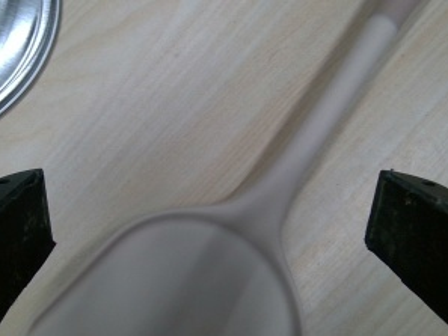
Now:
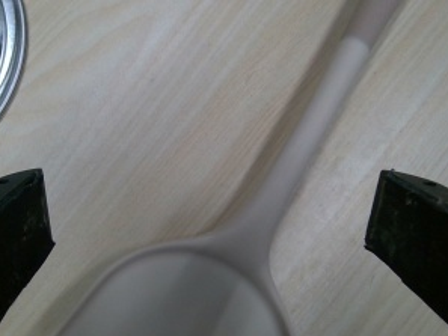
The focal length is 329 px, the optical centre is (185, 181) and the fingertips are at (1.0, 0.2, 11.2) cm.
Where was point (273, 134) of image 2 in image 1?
[293, 112]
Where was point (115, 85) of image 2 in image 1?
[141, 58]
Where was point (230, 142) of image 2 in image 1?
[249, 118]
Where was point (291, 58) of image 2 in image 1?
[317, 36]
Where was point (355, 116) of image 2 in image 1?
[378, 98]
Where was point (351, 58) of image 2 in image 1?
[378, 37]
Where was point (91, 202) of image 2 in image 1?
[111, 168]
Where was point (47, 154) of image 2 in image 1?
[73, 121]
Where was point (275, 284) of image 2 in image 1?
[286, 258]
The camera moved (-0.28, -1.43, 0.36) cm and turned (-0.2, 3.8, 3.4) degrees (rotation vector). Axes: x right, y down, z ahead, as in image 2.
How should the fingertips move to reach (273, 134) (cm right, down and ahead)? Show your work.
Same point in image 1: (293, 112)
Lens distortion: small
With the camera's turn undone = (293, 112) rotated by (0.2, -3.8, -3.4) degrees = (265, 107)
Disparity in y = 107 - 134 = -27 px
Pixels from centre = 107 - 181 = -74 px
Depth = (focal length · move down - pixels from centre · move ahead) / disparity = (329 · (-1.43) - (-74) · 0.36) / (-27) = (-470.47 - (-26.64)) / (-27) = -443.83 / (-27) = 16.4 cm
Right of the camera = (x - centre x) · depth / focal length = (273 - 185) · 16.4 / 329 = 4.4 cm
Down from the camera = (y - centre y) · depth / focal length = (134 - 181) · 16.4 / 329 = -2.3 cm
From the fingertips = (right, down, depth) - fingertips = (4.4, -2.3, 16.4) - (1.0, 0.2, 11.2) = (3.4, -2.5, 5.2) cm
Is that point where the fingertips would close? no
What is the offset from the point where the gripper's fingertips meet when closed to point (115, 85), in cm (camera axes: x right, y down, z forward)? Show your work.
Same point in image 1: (141, 58)
Lens distortion: small
With the camera's turn undone = (141, 58) rotated by (0.2, -3.8, -3.4) degrees = (111, 59)
Disparity in y = 59 - 85 = -26 px
Pixels from centre = 59 - 181 = -122 px
Depth = (focal length · move down - pixels from centre · move ahead) / disparity = (329 · (-1.43) - (-122) · 0.36) / (-26) = (-470.47 - (-43.92)) / (-26) = -426.55 / (-26) = 16.4 cm
Right of the camera = (x - centre x) · depth / focal length = (115 - 185) · 16.4 / 329 = -3.5 cm
Down from the camera = (y - centre y) · depth / focal length = (85 - 181) · 16.4 / 329 = -4.8 cm
From the fingertips = (right, down, depth) - fingertips = (-3.5, -4.8, 16.4) - (1.0, 0.2, 11.2) = (-4.5, -5.0, 5.2) cm
Is that point where the fingertips would close? no
